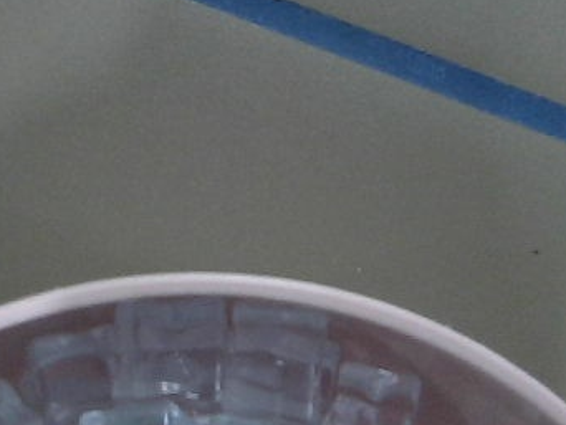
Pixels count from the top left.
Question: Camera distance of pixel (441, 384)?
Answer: About 18.0 centimetres.

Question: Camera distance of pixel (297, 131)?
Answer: About 22.4 centimetres.

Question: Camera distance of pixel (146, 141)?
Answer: About 21.8 centimetres.

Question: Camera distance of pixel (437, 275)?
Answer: About 23.4 centimetres.

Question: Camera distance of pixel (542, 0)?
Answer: About 23.1 centimetres.

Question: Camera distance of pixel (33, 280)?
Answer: About 21.7 centimetres.

